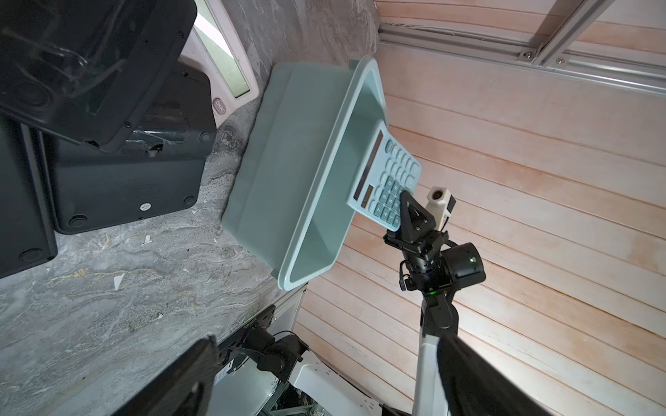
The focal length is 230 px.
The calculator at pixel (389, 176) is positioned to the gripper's right.
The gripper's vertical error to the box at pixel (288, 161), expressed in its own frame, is 1.0 cm up.
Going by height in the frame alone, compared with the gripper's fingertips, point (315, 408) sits lower.
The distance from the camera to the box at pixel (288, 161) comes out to 29.1 cm.
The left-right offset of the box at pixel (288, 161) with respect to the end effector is 4.8 cm to the left.
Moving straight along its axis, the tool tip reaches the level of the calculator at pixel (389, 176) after 24.1 cm.
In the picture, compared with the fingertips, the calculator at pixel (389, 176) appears higher.
